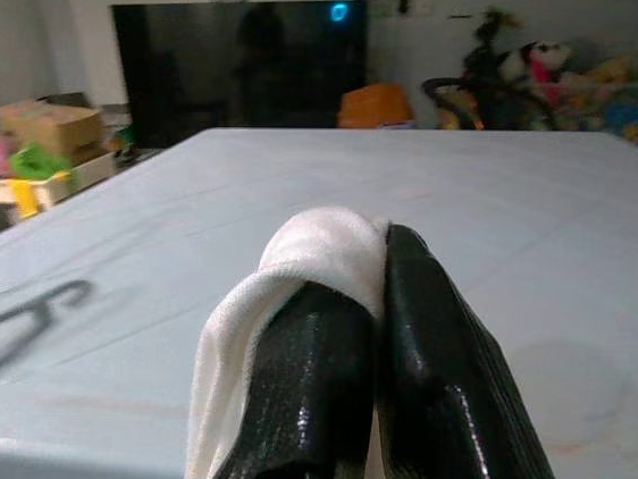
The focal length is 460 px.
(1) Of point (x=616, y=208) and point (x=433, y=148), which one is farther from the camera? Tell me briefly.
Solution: Probably point (x=433, y=148).
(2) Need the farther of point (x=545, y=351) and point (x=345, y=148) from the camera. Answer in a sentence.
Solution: Point (x=345, y=148) is deeper.
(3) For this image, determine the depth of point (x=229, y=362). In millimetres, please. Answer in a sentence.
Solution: I'd estimate 72 mm.
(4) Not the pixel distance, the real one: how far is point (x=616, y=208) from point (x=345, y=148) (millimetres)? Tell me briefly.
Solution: Looks like 475 mm.
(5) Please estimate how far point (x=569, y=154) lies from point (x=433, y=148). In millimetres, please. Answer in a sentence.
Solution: It's about 249 mm.
